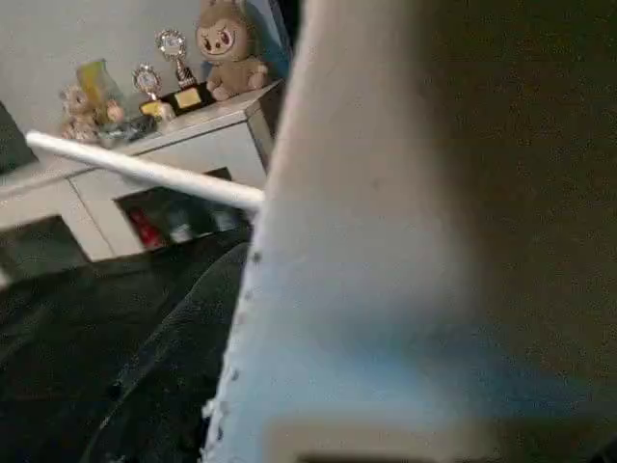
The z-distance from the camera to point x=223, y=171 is 69.8 centimetres.
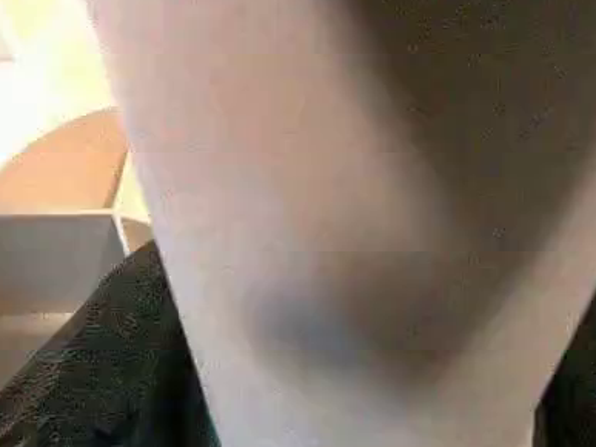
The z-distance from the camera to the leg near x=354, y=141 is 4.4 centimetres.
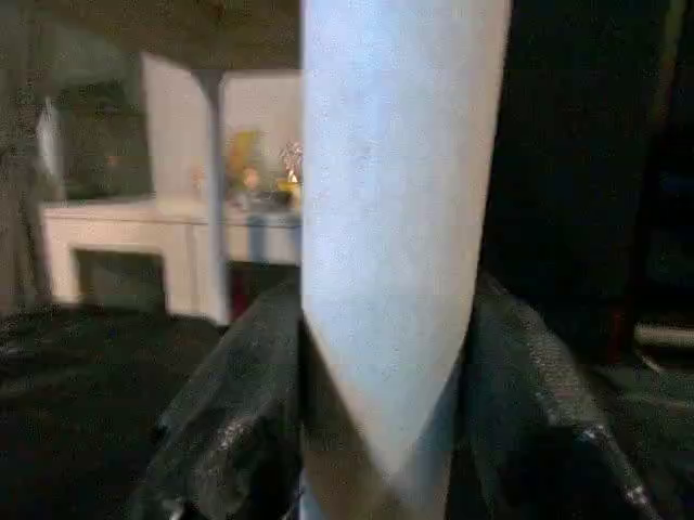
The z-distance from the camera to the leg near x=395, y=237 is 7.6 centimetres.
